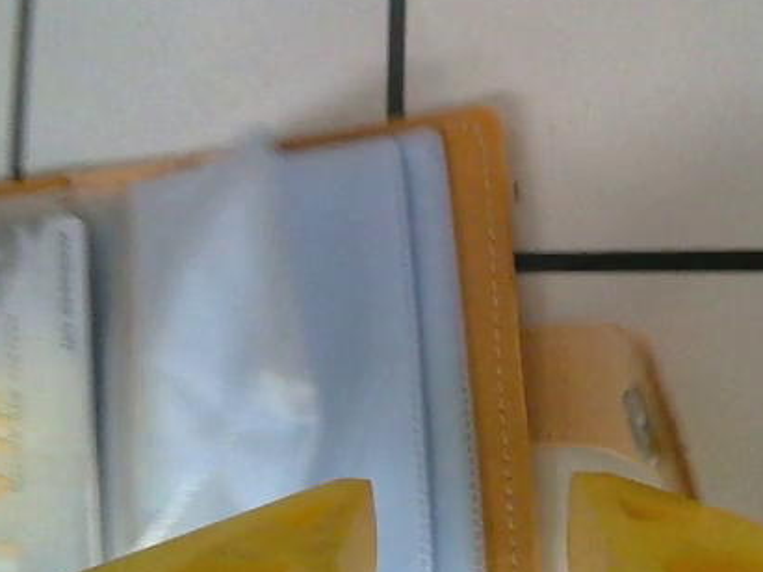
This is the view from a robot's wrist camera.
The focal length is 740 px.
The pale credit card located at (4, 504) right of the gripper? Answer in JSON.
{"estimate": false}
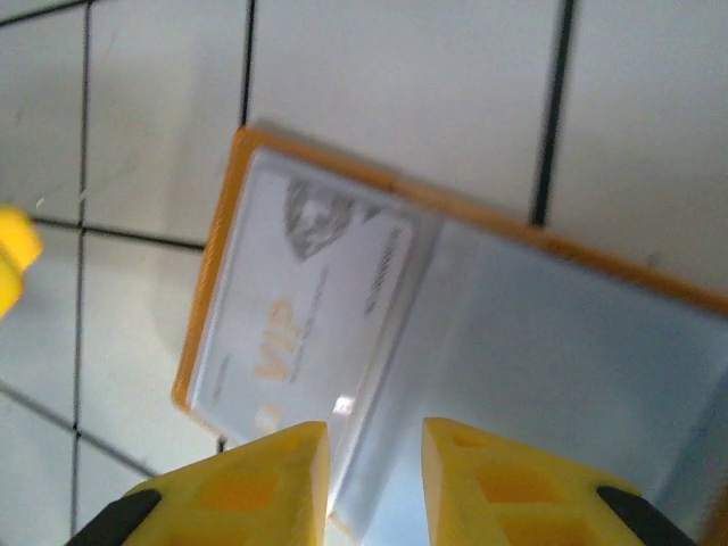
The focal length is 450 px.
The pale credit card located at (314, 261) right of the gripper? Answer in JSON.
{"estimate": false}
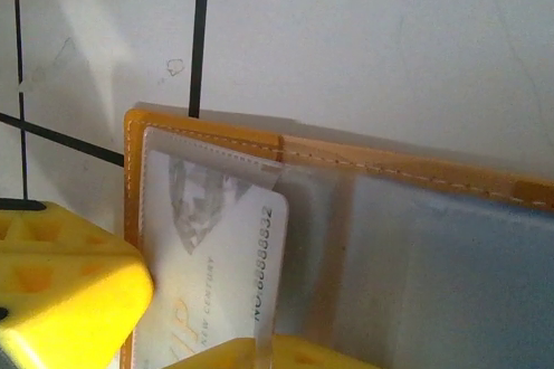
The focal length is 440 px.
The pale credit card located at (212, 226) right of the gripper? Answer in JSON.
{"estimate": false}
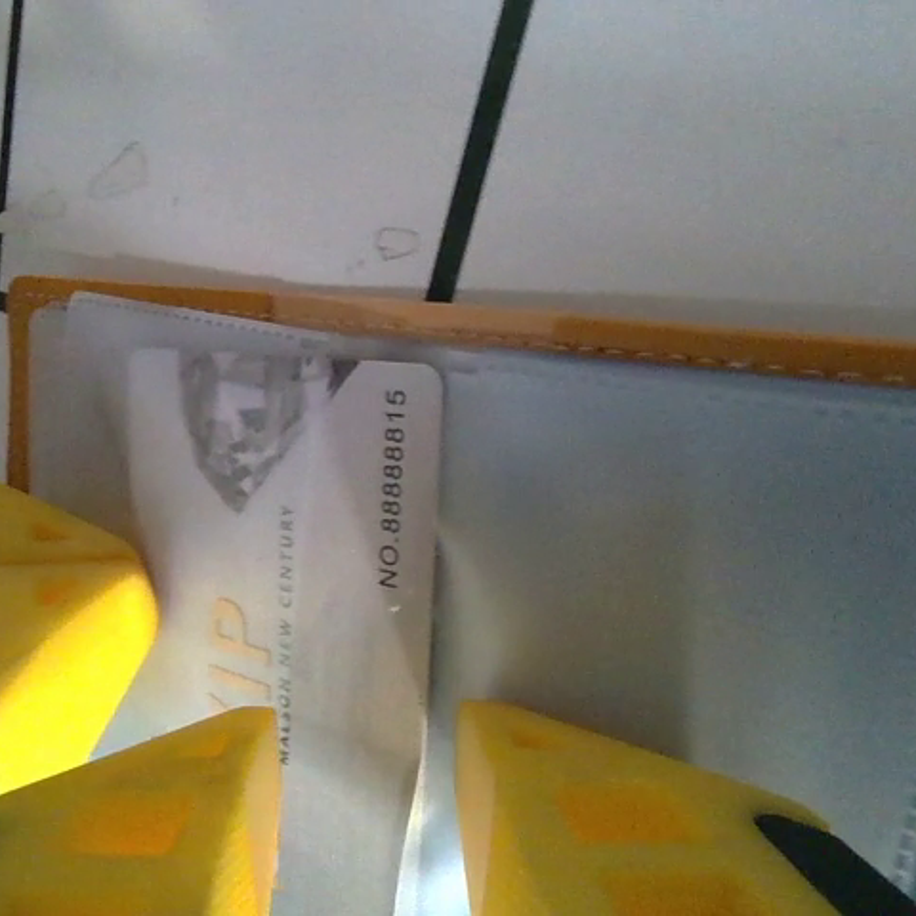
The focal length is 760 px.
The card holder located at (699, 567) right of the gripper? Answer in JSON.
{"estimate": true}
